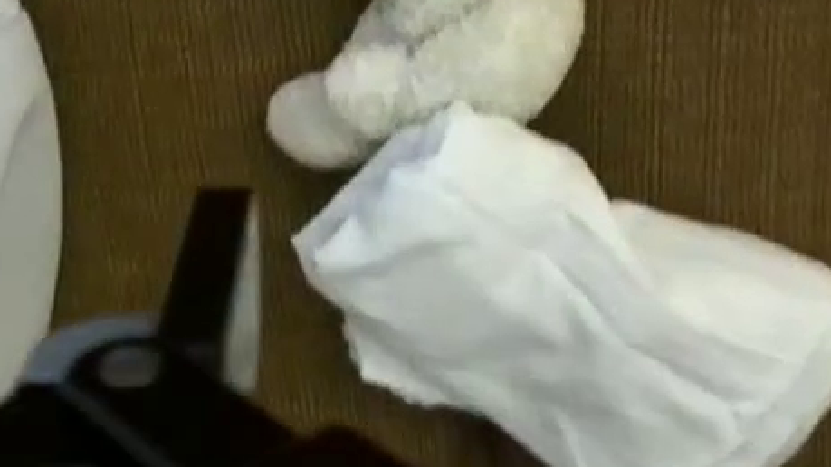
1. Looking at this image, is the white cloth at pixel <639, 333> narrow enough for a gripper whose fingers open to 0.2 m?
yes
2. hey, quick one: which side does the white cloth at pixel <639, 333> need to scoot toward to be centred horizontally in the picture?
left
